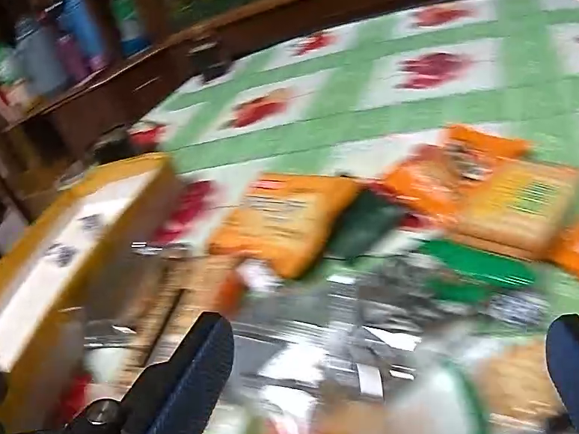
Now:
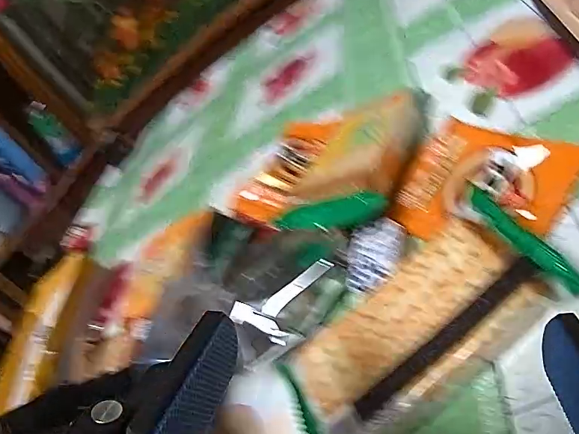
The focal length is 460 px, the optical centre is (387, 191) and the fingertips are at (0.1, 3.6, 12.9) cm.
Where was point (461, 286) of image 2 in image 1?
out of view
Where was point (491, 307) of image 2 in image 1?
out of view
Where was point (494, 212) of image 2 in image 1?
out of view
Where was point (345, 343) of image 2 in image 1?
[540, 364]
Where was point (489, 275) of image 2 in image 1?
out of view
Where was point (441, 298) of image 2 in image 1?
out of view
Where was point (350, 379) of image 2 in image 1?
[539, 396]
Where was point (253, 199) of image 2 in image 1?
[412, 184]
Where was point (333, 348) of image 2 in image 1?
[524, 365]
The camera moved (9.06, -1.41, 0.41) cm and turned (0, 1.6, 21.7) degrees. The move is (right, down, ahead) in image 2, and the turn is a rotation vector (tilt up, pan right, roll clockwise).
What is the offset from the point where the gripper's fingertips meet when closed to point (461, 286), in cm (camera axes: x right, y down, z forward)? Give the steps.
In image 1: out of view, so can't triangulate
Depth ~ 15.1 cm
Right of the camera = (x - centre x) * depth / focal length = (461 - 387) * 15.1 / 460 = 2.4 cm
Down from the camera = (y - centre y) * depth / focal length = (286 - 191) * 15.1 / 460 = 3.1 cm
From the fingertips = (right, down, depth) - fingertips = (2.4, 3.1, 15.1) - (0.1, 3.6, 12.9) = (2.3, -0.5, 2.2) cm
Between the fingers? no
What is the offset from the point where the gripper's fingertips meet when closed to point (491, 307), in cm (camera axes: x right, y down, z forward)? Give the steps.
In image 1: out of view, so can't triangulate
Depth ~ 14.2 cm
Right of the camera = (x - centre x) * depth / focal length = (491 - 387) * 14.2 / 460 = 3.2 cm
Down from the camera = (y - centre y) * depth / focal length = (307 - 191) * 14.2 / 460 = 3.6 cm
From the fingertips = (right, down, depth) - fingertips = (3.2, 3.6, 14.2) - (0.1, 3.6, 12.9) = (3.1, 0.0, 1.3) cm
Between the fingers? maybe
